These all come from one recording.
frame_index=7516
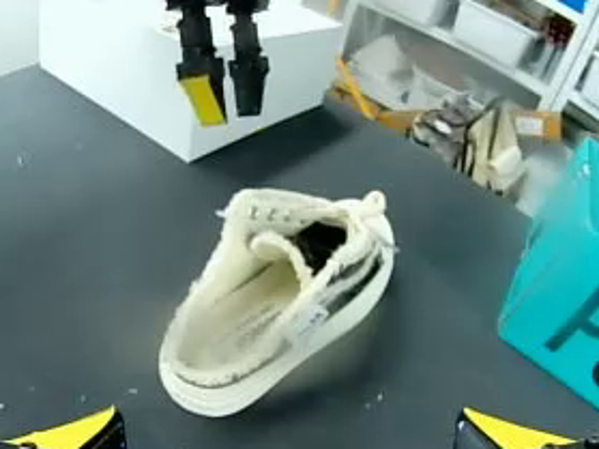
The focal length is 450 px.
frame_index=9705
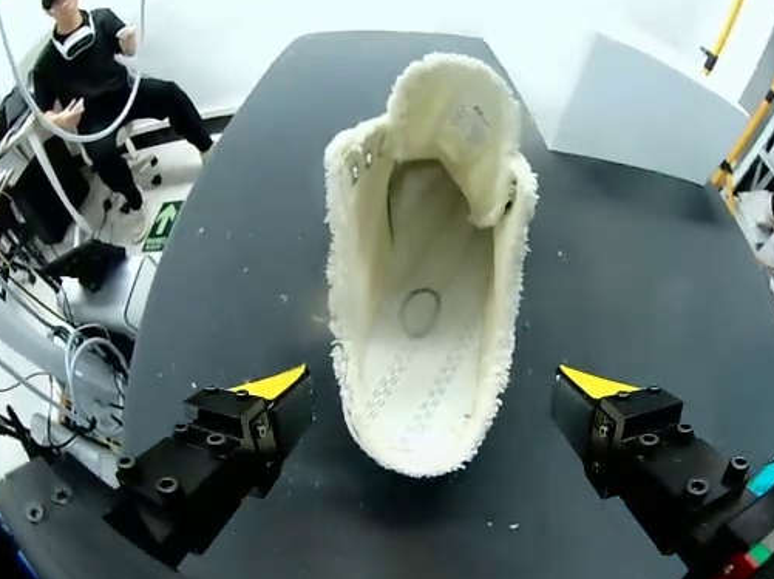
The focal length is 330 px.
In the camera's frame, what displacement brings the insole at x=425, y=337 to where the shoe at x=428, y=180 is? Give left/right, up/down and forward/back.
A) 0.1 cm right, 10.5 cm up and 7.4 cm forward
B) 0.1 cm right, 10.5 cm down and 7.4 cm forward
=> A
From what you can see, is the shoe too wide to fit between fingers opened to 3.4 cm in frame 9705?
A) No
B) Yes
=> B
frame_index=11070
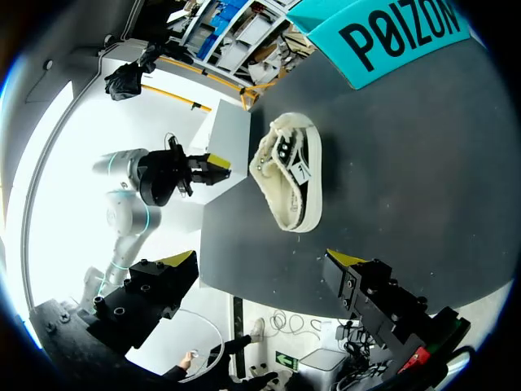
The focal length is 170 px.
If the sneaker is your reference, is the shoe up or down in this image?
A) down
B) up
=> A
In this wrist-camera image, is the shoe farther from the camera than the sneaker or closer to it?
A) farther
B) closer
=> A
